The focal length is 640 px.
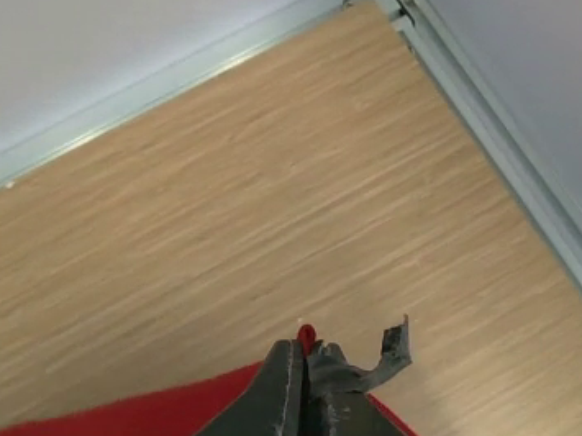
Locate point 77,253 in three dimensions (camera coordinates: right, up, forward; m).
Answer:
(-0.161, -0.027, 0.493)

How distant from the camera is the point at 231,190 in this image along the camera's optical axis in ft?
1.640

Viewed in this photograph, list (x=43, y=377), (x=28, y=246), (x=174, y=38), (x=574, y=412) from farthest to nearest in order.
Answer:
(x=174, y=38)
(x=28, y=246)
(x=43, y=377)
(x=574, y=412)

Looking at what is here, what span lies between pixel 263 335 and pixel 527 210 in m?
0.221

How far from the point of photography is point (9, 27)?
0.448 m

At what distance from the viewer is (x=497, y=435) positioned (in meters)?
0.418

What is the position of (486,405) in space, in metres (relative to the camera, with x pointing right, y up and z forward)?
(0.134, -0.129, 0.425)

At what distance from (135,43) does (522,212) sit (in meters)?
0.324

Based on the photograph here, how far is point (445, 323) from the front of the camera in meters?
0.449

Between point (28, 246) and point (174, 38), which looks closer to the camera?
point (28, 246)

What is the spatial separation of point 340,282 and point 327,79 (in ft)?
0.556

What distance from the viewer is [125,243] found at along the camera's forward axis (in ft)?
1.614

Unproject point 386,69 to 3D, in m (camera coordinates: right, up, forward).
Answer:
(0.077, 0.118, 0.527)

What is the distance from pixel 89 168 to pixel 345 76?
215 millimetres

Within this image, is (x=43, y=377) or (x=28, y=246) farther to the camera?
(x=28, y=246)

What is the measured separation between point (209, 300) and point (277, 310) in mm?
51

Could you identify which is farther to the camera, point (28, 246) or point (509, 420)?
point (28, 246)

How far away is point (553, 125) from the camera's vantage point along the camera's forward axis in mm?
494

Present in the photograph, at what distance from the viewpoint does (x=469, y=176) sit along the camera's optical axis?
488 millimetres

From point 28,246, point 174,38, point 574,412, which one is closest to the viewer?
point 574,412

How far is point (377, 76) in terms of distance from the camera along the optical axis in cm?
52.5

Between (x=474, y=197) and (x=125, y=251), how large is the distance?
266 millimetres

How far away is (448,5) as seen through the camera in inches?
22.11
